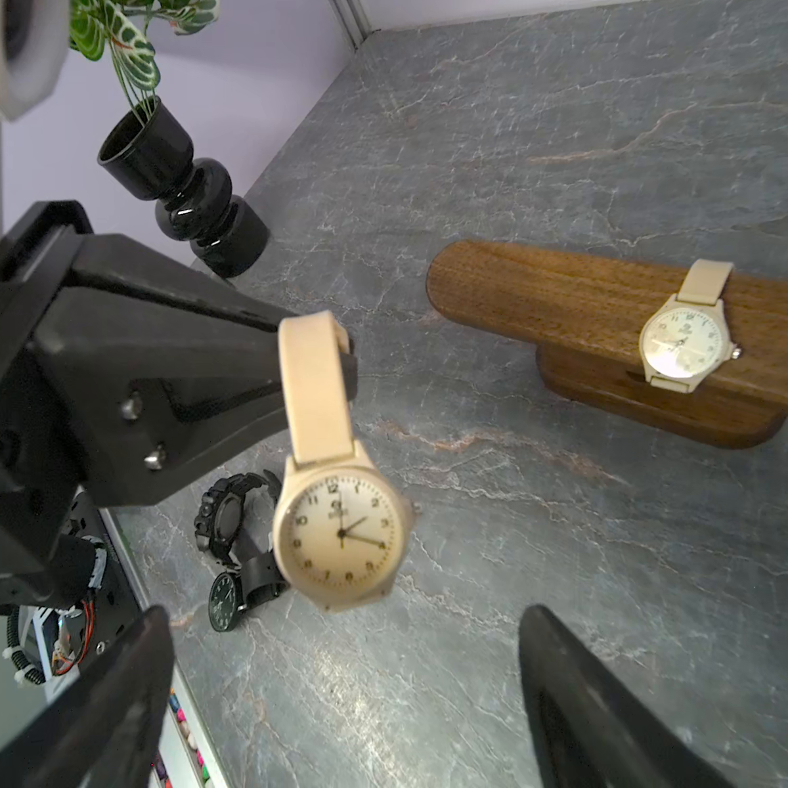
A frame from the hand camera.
alignment move for the beige strap at (309, 337)? Tell me briefly.
Roughly 0.9 centimetres left and 4.9 centimetres up.
With 7 centimetres more along my pointing direction, would I still be short of the beige watch at (686, 343)? Return a boolean.
true
Alignment to the beige watch at (686, 343), two components please: lateral and vertical. Tell me briefly.
That's 14.9 centimetres right and 1.6 centimetres up.
what's the forward distance to the beige strap at (309, 337) from the fingertips along the gripper's pointing direction
Tell me briefly.
Around 3.9 centimetres forward.
How far ahead, along the approach direction, is the cream watch at (345, 518) from the gripper fingers? Tell me briefly.
Looks like 1.4 centimetres.
On the wrist camera, does the arm need to shift up or down to be pointed dead at the cream watch at (345, 518)? Tell me briefly.
In the picture, up.
